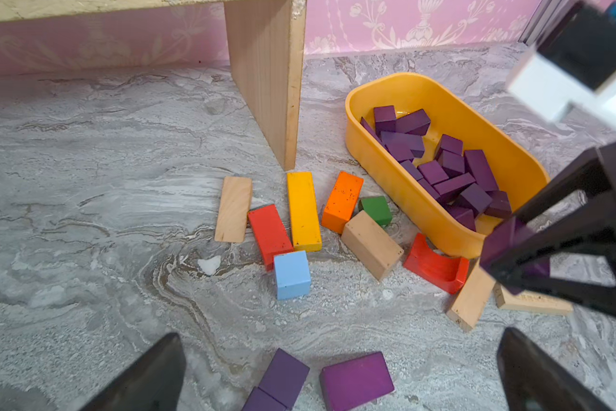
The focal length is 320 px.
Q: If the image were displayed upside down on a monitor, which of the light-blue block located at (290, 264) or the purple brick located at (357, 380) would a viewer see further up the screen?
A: The purple brick.
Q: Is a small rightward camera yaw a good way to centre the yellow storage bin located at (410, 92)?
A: Yes.
